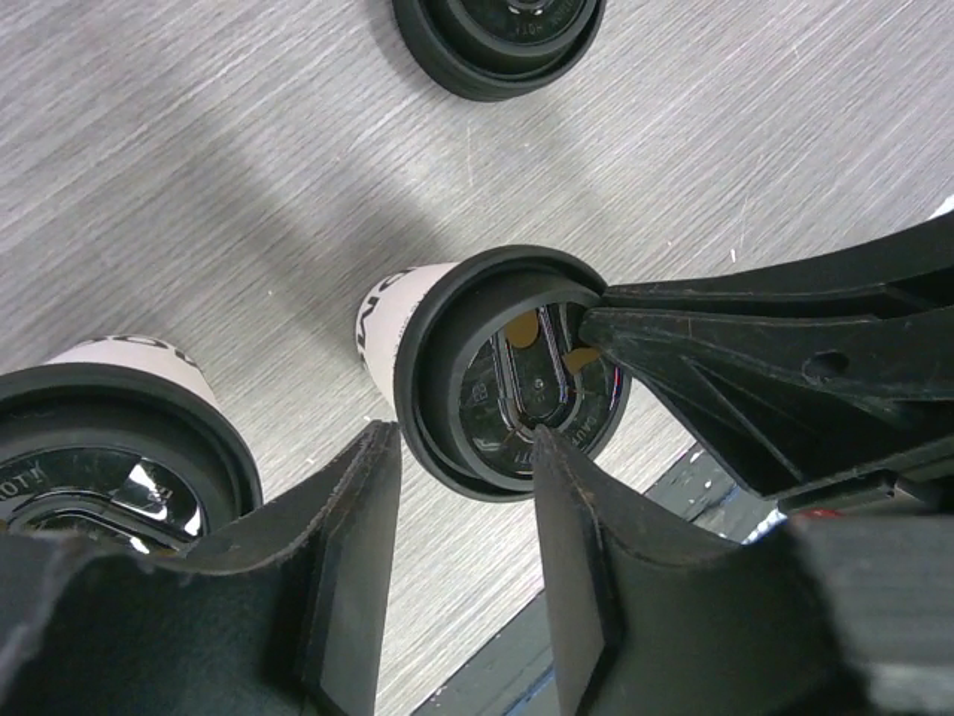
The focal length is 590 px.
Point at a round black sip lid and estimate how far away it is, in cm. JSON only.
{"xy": [488, 51], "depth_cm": 23.4}
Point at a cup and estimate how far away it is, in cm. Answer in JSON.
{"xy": [121, 451], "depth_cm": 14.2}
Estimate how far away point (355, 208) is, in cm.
27.0
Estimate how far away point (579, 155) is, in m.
0.310
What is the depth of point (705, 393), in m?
0.177
